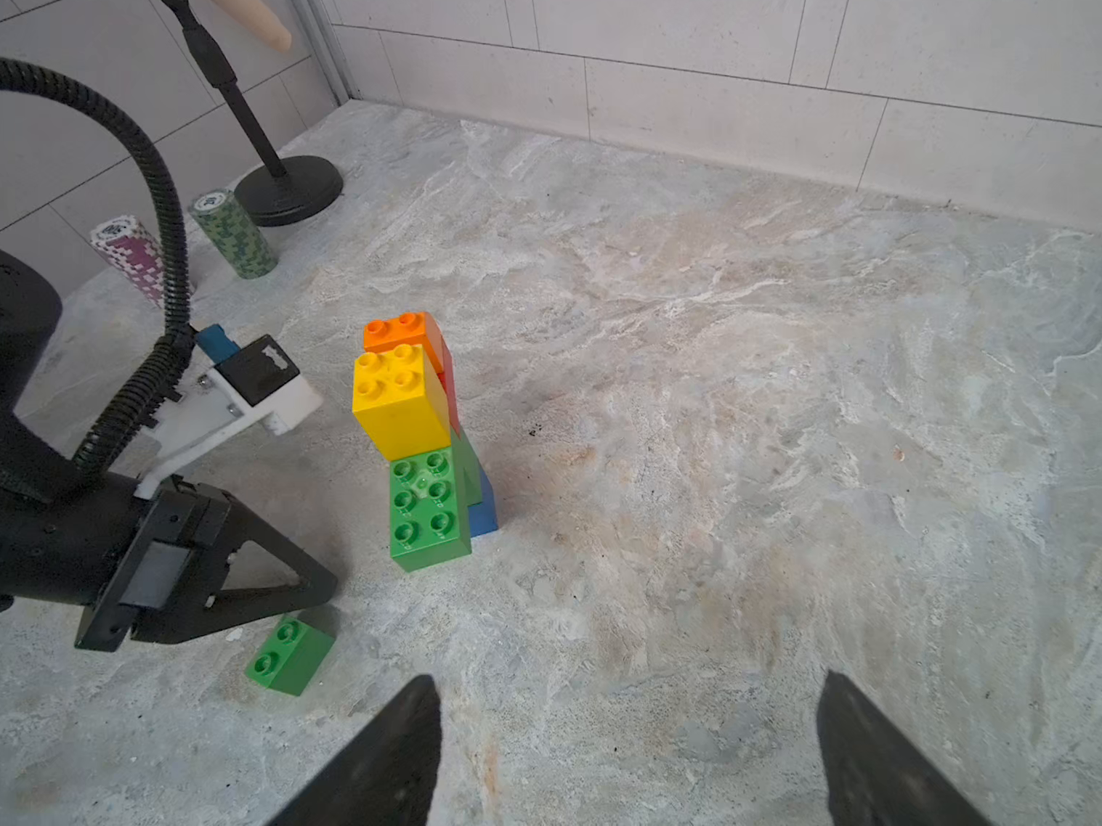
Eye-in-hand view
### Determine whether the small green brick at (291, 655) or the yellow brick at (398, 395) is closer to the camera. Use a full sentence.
Of the small green brick at (291, 655) and the yellow brick at (398, 395), the one in front from the camera's view is the yellow brick.

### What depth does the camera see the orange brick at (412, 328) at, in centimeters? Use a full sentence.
Measured from the camera, the orange brick at (412, 328) is 25.5 cm away.

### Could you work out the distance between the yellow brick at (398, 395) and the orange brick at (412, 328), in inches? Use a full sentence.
A straight line from the yellow brick at (398, 395) to the orange brick at (412, 328) would be 1.9 in long.

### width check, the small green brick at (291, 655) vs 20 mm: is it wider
Yep

